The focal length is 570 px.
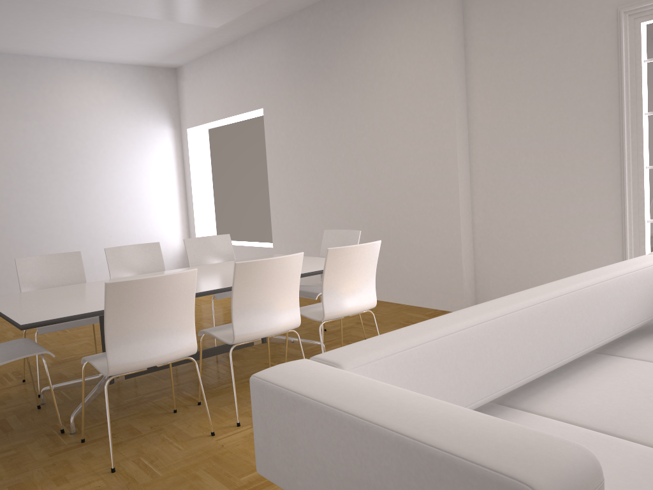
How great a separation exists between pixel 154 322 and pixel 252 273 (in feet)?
1.97

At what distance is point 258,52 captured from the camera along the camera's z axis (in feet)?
25.4

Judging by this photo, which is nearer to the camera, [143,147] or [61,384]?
[61,384]

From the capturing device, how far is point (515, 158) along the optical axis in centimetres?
511

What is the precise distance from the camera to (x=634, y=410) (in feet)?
5.92

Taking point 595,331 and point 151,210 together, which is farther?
point 151,210

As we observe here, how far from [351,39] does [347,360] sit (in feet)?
17.9

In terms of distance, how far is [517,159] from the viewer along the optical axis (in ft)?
16.7

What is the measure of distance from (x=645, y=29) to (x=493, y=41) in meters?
1.29

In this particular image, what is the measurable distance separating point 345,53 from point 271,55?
4.89 feet

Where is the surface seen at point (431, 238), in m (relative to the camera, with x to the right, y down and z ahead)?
(1.06, 0.06, 5.72)

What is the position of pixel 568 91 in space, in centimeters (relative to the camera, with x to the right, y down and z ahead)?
(200, -117, 468)

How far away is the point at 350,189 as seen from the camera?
6.58 metres

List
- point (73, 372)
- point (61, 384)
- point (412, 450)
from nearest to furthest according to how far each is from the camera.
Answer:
point (412, 450), point (61, 384), point (73, 372)

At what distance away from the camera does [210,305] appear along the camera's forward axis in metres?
6.72

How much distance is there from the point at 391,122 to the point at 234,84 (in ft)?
10.6

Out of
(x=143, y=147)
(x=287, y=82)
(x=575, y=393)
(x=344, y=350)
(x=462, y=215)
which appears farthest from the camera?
(x=143, y=147)

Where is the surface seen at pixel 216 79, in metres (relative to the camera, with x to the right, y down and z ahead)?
(-1.68, -2.35, 8.65)

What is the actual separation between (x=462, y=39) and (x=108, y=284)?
4.15 m

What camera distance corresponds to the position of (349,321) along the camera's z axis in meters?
5.50

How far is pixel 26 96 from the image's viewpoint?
323 inches

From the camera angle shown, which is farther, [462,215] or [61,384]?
[462,215]

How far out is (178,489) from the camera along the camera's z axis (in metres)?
2.53
